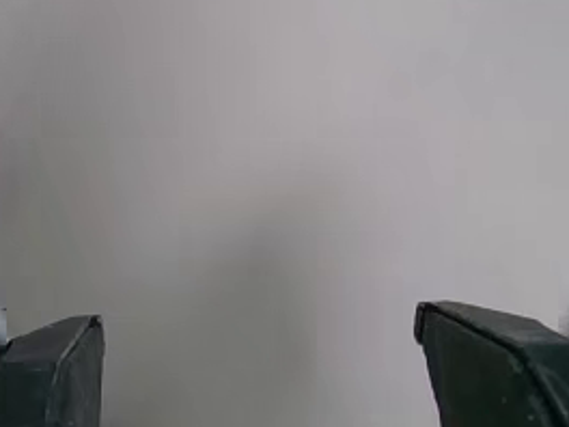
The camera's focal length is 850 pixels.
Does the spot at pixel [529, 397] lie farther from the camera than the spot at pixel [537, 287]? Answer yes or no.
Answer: no
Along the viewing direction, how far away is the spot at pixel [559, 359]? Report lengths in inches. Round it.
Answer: 3
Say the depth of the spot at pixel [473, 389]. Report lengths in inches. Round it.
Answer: 4
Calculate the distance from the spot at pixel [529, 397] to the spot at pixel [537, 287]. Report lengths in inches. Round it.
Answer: 5
